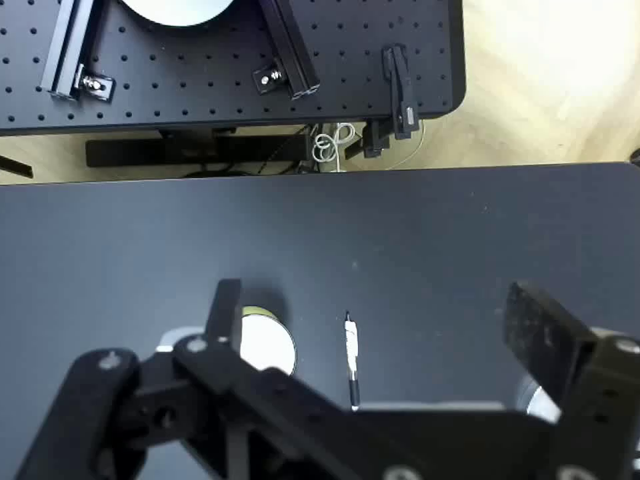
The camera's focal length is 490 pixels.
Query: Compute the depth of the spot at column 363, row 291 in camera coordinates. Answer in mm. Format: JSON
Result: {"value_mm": 644}
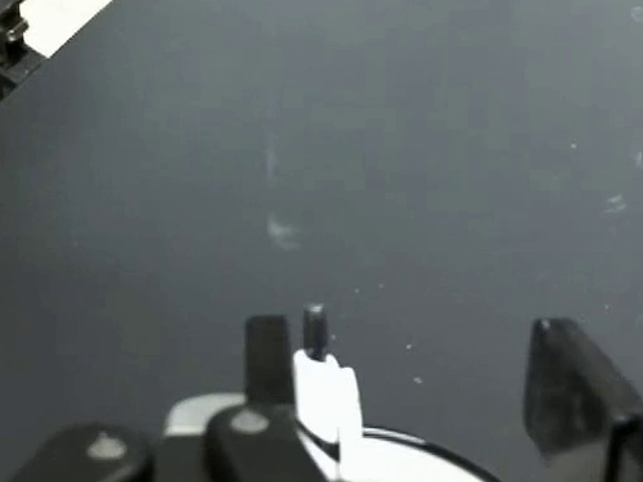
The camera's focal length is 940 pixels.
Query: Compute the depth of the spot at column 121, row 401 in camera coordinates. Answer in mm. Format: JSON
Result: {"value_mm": 285}
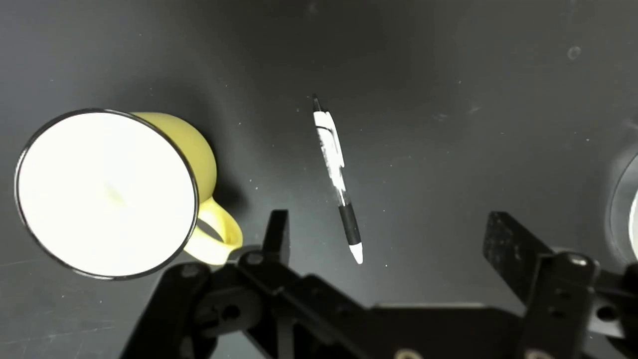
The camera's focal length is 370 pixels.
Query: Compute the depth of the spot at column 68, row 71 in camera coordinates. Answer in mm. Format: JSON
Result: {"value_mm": 261}
